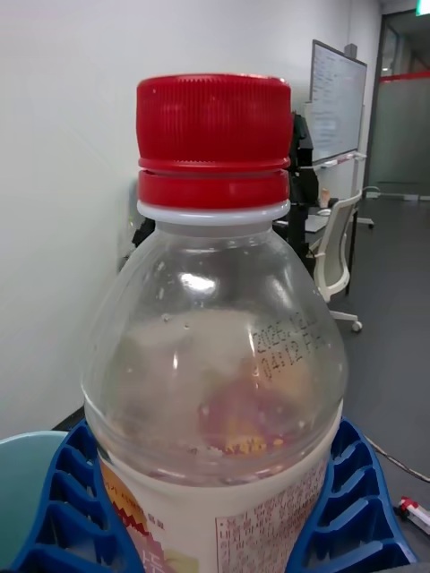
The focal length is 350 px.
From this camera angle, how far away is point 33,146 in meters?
1.33

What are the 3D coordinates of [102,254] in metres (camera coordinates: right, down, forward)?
(-0.527, -0.168, 1.705)

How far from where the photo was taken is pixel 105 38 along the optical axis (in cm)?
149.1

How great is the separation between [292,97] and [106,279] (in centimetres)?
245.7

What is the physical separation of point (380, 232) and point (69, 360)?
12.809ft

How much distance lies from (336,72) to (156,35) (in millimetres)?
2080

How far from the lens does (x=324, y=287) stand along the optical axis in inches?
78.97

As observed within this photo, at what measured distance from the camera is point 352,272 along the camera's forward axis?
3232mm

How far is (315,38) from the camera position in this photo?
325.9 cm

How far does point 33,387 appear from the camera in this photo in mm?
1538

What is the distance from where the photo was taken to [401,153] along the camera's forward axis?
5.67m

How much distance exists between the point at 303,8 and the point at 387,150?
3554mm

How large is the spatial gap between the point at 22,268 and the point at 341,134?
130.77 inches

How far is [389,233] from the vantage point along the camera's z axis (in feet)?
13.90

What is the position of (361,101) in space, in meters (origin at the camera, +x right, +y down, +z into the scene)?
(1.692, -2.120, 3.921)

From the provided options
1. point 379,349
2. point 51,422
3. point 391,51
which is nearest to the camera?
point 51,422

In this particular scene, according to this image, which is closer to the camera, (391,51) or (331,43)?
(331,43)

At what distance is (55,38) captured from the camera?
1326 mm

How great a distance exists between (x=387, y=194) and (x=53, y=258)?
604.0cm

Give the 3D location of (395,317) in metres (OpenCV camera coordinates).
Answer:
(1.294, 0.198, 2.458)

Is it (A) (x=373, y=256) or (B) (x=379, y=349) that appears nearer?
(B) (x=379, y=349)

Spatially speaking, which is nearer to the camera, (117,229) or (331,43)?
(117,229)

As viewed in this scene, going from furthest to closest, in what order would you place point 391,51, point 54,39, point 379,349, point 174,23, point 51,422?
point 391,51 → point 379,349 → point 174,23 → point 51,422 → point 54,39
